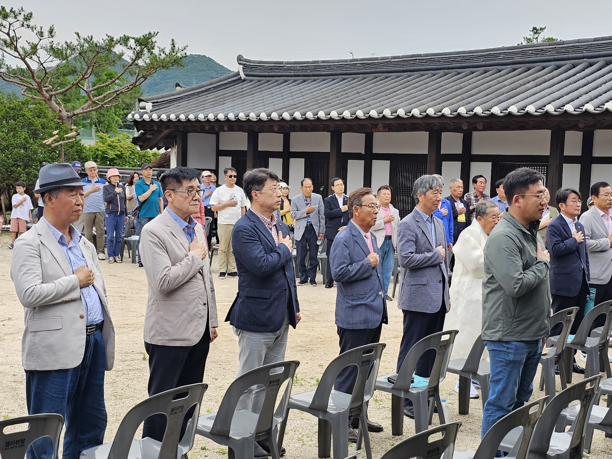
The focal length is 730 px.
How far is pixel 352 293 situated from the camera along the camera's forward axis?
4.88 metres

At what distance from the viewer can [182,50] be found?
2886 cm

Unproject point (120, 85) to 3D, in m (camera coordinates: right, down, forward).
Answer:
(-8.72, -6.79, 34.90)

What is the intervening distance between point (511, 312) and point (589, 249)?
123 inches

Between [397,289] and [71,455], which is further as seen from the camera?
[397,289]

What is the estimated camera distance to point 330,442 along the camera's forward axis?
189 inches

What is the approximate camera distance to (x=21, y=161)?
20.1 m

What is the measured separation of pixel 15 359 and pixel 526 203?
496cm

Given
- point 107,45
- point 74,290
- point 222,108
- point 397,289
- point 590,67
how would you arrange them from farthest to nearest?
point 107,45 → point 222,108 → point 590,67 → point 397,289 → point 74,290

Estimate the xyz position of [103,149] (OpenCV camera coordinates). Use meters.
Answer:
(-8.65, -3.44, 31.75)

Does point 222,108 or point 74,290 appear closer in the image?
point 74,290

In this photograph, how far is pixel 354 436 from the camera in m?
4.89

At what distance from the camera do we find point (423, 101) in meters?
13.6

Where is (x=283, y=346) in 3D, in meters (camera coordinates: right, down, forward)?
(-0.14, 0.75, 4.71)

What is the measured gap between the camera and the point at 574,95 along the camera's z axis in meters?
11.6

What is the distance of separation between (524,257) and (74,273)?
2314mm

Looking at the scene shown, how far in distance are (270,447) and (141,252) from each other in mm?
1264

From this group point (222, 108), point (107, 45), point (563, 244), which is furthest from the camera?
point (107, 45)

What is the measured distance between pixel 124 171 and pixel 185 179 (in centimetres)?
1963

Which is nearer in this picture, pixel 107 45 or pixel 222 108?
pixel 222 108

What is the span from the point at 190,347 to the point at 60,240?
0.96 metres

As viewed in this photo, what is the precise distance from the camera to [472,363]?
5.24m

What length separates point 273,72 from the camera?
19388 mm
